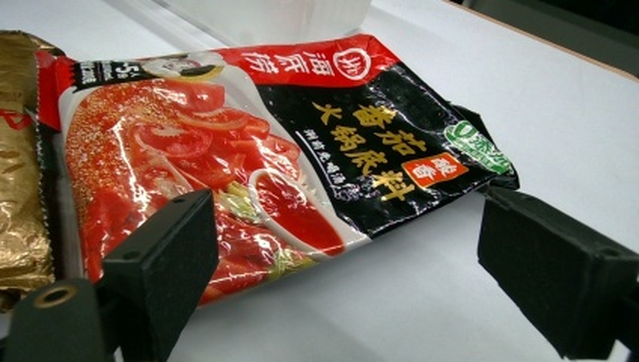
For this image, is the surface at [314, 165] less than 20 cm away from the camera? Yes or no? Yes.
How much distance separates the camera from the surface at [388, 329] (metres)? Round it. I'd estimate 0.14 m.
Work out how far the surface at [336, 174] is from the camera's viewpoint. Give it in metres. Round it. I'd say 0.15 m.
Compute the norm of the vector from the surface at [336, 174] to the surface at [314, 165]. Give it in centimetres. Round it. Around 1 cm, point to point.
